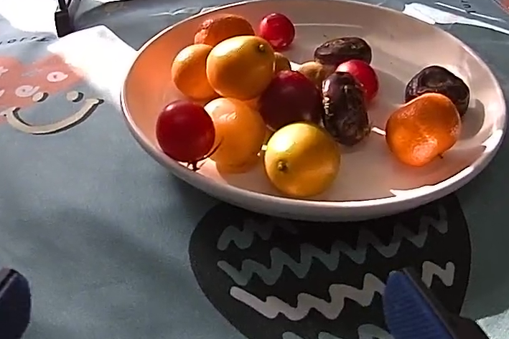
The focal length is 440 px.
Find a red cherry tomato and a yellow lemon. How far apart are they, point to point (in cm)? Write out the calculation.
Red cherry tomato: at (184, 130), depth ~ 21.9 cm
Yellow lemon: at (301, 159), depth ~ 20.7 cm
Difference in the image plane ~ 5.7 cm
Depth difference = 21.9 - 20.7 = 1.2 cm
Distance = sqrt(difference in the image plane**2 + depth difference**2) = sqrt(5.7**2 + 1.2**2) = 5.8 cm
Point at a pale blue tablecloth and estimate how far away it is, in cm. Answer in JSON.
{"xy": [98, 337], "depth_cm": 18.1}
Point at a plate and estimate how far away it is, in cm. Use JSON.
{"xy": [486, 150], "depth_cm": 20.1}
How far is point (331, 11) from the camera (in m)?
0.375
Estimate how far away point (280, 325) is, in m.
0.179
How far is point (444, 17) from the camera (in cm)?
39.5
